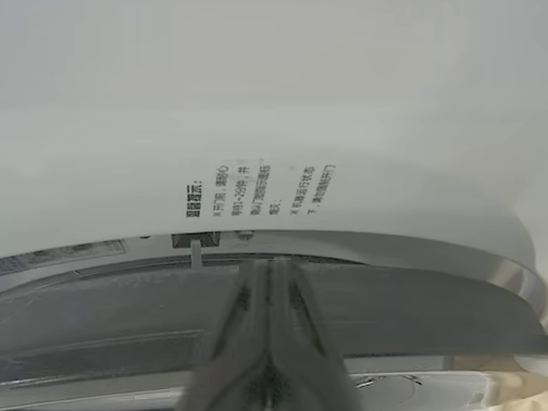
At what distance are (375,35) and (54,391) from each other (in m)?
0.15

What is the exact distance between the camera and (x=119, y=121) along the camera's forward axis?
0.474 ft

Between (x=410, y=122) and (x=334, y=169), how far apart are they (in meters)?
0.03

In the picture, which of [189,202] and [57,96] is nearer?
[57,96]

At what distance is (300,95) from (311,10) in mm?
33

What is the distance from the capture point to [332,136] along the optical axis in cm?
15.8

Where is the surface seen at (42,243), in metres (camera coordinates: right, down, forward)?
(-0.083, 0.013, 0.190)

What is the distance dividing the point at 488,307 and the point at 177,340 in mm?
133

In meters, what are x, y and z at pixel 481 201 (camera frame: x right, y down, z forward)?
(0.079, -0.001, 0.204)

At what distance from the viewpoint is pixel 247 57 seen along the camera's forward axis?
15.6cm

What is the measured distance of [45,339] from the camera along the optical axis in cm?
17.9

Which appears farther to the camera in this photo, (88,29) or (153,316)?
(153,316)

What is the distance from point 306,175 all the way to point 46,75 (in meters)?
0.08

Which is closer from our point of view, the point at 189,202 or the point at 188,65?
the point at 188,65

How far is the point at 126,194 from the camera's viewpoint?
0.17 meters

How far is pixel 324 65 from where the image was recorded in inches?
6.23

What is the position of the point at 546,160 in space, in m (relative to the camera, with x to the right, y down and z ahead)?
(0.092, -0.015, 0.182)

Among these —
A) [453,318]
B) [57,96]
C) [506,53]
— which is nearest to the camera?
[57,96]

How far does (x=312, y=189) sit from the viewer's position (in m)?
0.18

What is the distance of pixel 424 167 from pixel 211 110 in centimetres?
7.5

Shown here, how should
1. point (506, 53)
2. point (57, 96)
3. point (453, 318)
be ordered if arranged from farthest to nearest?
point (453, 318)
point (506, 53)
point (57, 96)

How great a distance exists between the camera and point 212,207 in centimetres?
18.4

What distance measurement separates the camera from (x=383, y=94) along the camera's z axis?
15.7 cm
